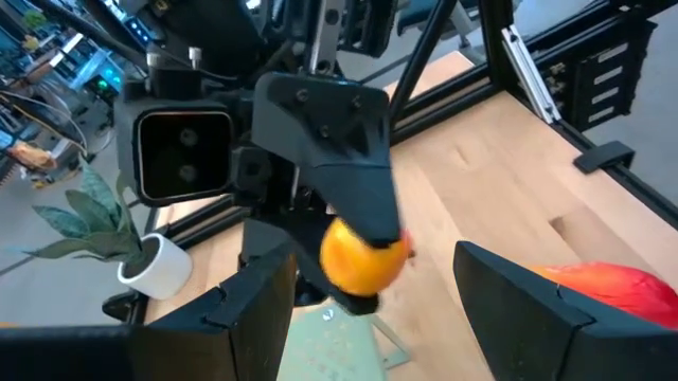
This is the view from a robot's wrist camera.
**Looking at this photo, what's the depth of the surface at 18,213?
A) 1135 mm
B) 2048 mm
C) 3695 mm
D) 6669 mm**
C) 3695 mm

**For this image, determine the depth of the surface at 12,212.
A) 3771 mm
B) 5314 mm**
A) 3771 mm

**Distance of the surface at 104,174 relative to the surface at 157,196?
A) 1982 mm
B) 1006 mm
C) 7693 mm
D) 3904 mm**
D) 3904 mm

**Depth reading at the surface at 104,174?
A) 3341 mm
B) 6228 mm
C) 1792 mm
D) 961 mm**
A) 3341 mm

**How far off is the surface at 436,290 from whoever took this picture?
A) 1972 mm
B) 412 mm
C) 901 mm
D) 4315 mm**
B) 412 mm

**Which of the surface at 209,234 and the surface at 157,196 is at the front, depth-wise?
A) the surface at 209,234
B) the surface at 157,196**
B) the surface at 157,196

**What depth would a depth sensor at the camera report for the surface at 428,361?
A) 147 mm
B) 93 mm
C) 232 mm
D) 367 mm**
D) 367 mm

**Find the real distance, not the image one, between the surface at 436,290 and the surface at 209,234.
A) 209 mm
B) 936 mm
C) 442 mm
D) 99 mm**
C) 442 mm

